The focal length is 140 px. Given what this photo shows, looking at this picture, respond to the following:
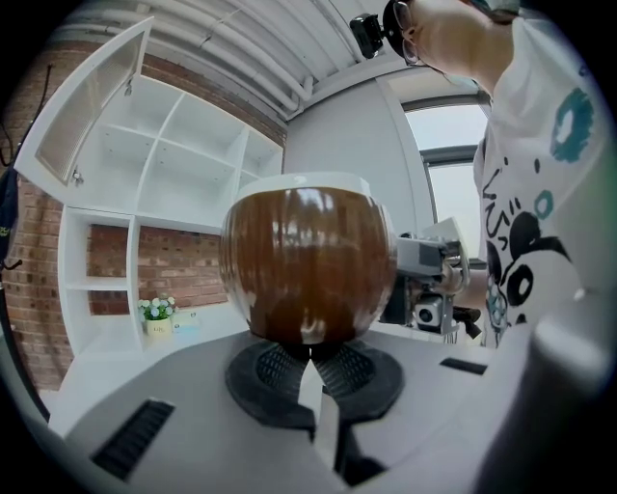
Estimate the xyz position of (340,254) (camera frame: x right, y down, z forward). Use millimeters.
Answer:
(14, 4, 62)

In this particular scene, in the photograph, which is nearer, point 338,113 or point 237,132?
point 237,132

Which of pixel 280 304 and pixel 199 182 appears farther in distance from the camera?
pixel 199 182

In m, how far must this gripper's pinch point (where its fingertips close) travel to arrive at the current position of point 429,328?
0.154

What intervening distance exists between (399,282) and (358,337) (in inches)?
4.29

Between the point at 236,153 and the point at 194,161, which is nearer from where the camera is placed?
the point at 194,161

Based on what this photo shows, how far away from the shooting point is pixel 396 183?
79.6 cm

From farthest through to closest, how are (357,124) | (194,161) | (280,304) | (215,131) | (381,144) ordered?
(357,124), (381,144), (215,131), (194,161), (280,304)

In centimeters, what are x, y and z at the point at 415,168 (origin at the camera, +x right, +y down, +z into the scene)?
(66.7, -48.0, 71.6)

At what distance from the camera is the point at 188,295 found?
69.2 cm

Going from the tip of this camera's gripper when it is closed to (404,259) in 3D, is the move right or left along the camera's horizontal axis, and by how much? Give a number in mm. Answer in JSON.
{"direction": "right", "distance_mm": 73}

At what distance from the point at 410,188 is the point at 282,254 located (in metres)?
1.001

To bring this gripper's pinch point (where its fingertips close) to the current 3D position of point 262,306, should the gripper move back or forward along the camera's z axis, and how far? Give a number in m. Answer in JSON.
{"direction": "back", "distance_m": 0.042}

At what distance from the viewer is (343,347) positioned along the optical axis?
0.240 ft

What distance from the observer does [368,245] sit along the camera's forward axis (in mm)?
66

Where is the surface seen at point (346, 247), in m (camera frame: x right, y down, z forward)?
(0.017, 0.001, 0.062)

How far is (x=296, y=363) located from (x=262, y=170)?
3.966 ft

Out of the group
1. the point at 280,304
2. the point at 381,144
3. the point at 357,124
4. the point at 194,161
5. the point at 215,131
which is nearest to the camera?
the point at 280,304

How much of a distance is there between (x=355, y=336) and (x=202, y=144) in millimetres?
1161

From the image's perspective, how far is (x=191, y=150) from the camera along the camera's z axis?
471 mm

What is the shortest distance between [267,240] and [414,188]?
992 mm

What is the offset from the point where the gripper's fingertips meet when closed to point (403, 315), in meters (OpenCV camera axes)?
(0.113, 0.036, 0.045)

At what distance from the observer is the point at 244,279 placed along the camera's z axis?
0.224ft

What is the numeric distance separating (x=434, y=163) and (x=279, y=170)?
3.958 feet

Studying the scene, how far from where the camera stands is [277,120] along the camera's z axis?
1.321 meters

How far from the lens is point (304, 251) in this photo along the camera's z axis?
0.200ft

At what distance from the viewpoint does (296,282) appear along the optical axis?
0.062 m
